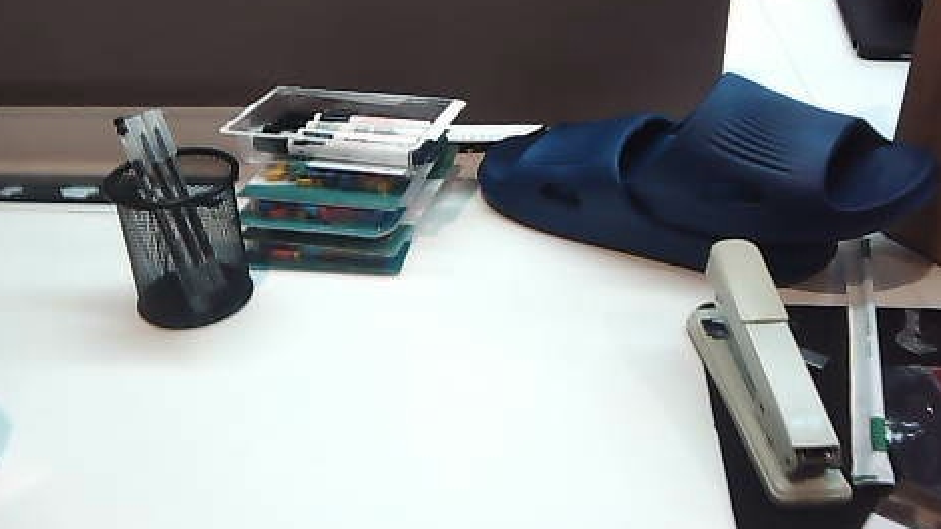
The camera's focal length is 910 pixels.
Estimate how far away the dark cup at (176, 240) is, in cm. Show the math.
Actual size ≈ 7.5 cm
Edges: (130, 254), (238, 223)
Size in pixels = √((238 − 130)² + (254 − 223)²) = 112 px
Distance from the camera = focal length × actual size / size in pixels = 910 × 7.5 / 112 = 60.9 cm
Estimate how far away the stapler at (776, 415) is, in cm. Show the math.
Actual size ≈ 14.9 cm
Edges: (708, 257), (814, 503)
Size in pixels = √((814 − 708)² + (503 − 257)²) = 268 px
Distance from the camera = focal length × actual size / size in pixels = 910 × 14.9 / 268 = 50.6 cm
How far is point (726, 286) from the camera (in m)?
0.517
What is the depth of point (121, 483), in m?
0.503
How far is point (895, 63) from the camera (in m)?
0.953
